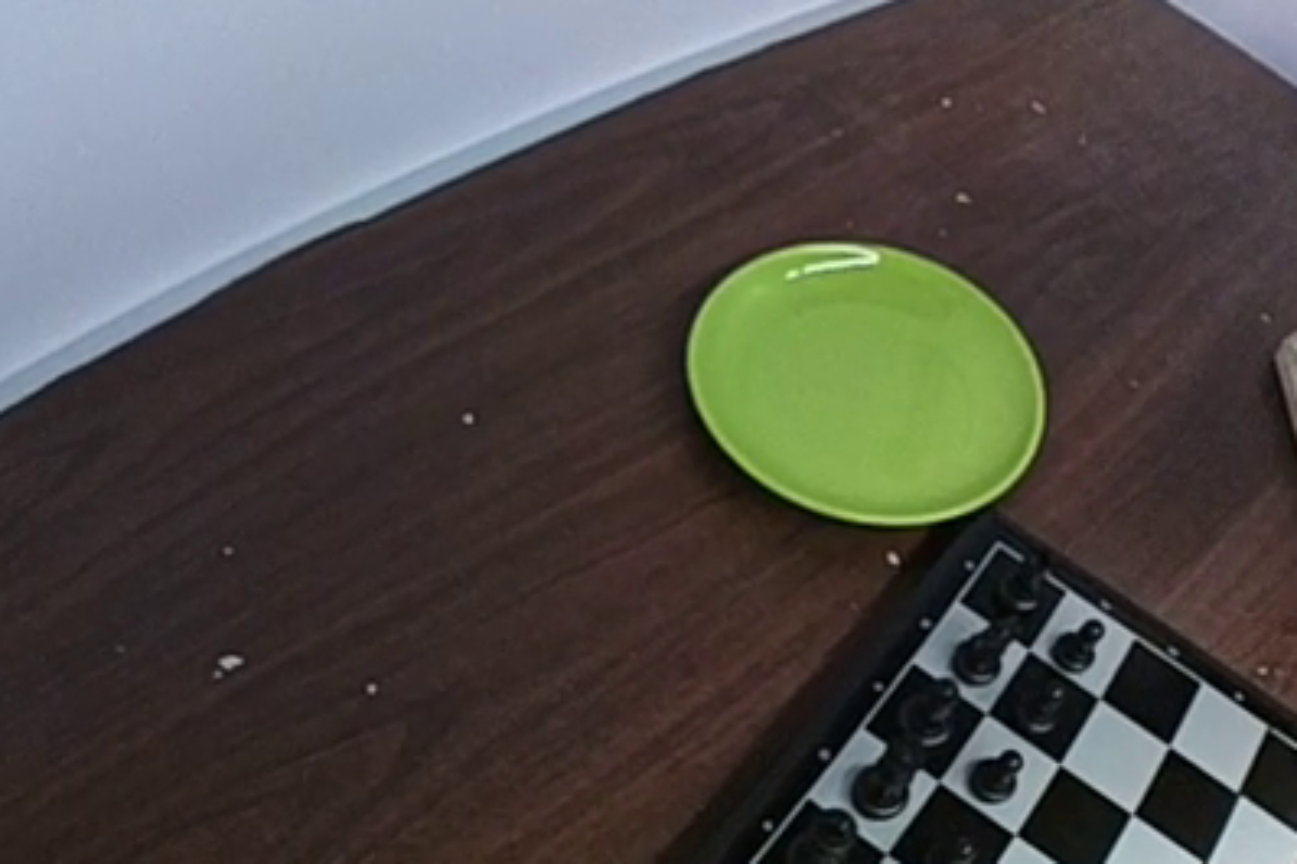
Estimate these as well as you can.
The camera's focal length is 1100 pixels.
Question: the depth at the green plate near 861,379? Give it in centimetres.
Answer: 46.2 cm

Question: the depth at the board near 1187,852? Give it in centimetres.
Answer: 33.2 cm

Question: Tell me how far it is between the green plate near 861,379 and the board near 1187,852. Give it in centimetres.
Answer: 23.2 cm

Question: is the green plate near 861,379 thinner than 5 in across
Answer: no

